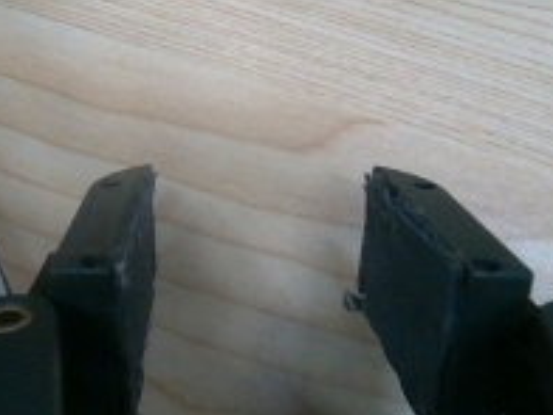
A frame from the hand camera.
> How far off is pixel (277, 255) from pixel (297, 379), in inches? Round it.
1
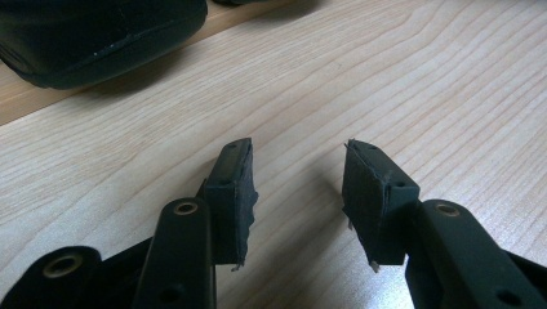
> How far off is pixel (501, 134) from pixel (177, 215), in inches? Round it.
6
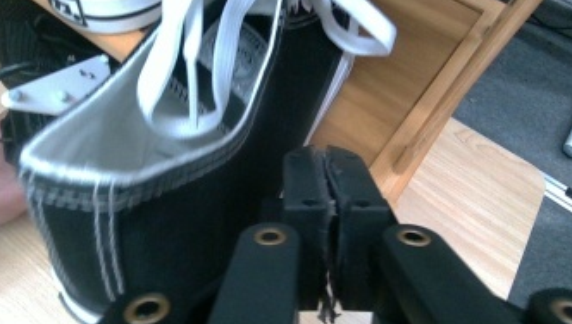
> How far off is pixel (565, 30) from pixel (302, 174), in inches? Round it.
85
